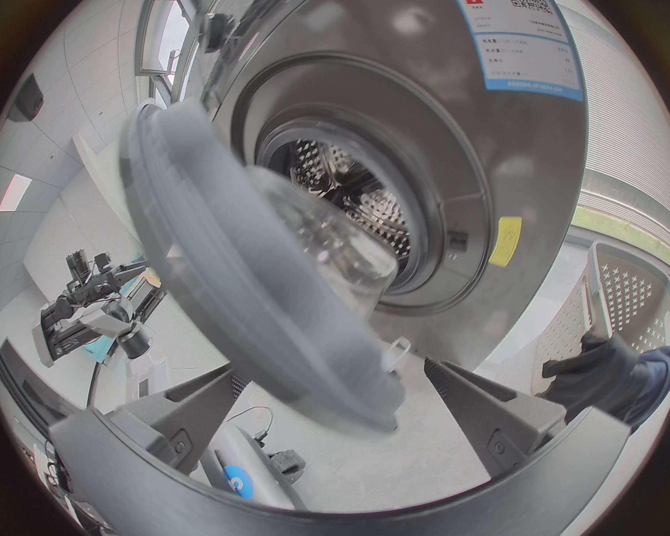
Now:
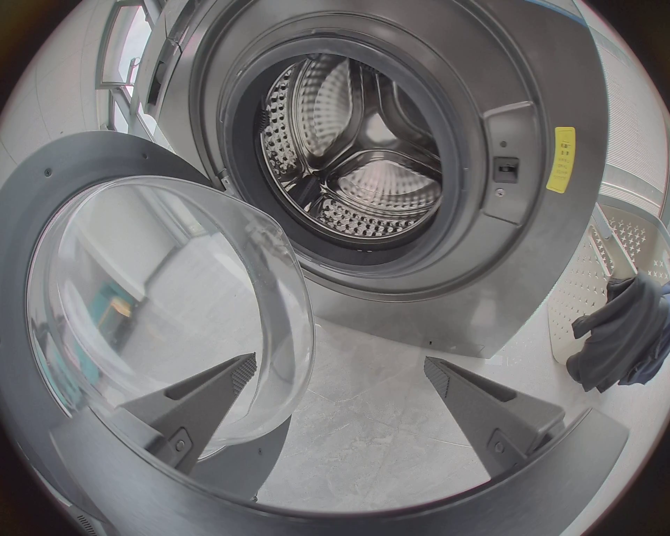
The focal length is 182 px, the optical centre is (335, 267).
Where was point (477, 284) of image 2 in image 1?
[441, 314]
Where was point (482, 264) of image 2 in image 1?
[444, 301]
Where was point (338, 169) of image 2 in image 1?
[359, 187]
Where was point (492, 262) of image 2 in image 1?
[451, 301]
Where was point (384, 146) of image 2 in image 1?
hidden
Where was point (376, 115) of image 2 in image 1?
hidden
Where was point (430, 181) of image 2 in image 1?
hidden
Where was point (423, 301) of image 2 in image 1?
[404, 316]
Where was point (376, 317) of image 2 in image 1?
[371, 320]
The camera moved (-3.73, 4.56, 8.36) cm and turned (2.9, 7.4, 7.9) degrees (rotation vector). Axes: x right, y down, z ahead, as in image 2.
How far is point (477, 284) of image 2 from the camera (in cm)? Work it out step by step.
Match in image 1: (441, 314)
Lens distortion: too large to triangulate
Estimated depth ≈ 19.9 cm
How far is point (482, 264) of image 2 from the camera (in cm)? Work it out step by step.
Match in image 1: (444, 301)
Lens distortion: too large to triangulate
Estimated depth ≈ 17.8 cm
